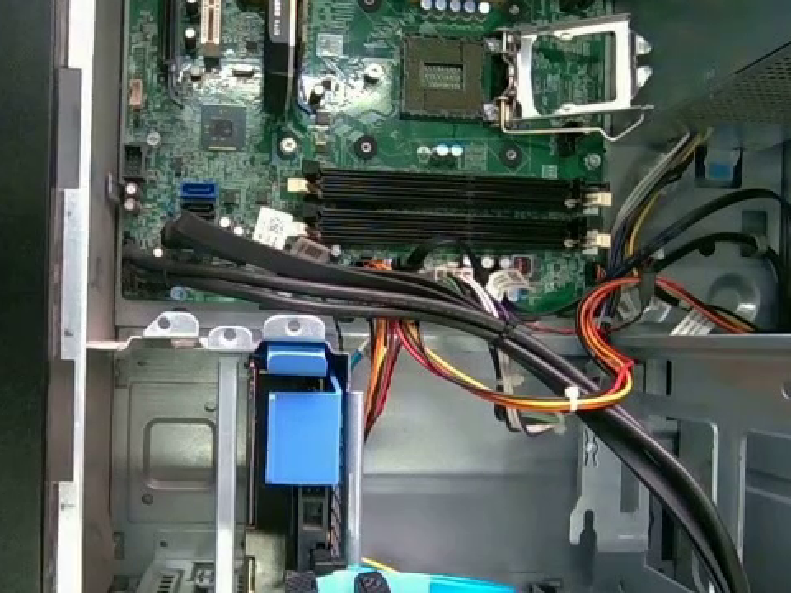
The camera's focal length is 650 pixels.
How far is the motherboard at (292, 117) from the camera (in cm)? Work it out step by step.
True size ≈ 22.3 cm
Endpoints: (123, 113), (571, 126)
Apparent size = √((571 − 123)² + (126 − 113)²) = 448 px
Distance from the camera = focal length × true size ÷ apparent size = 650 × 22.3 ÷ 448 = 32.4 cm
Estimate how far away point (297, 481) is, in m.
0.18
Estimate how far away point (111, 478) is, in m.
0.33
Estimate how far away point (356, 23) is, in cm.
32.6
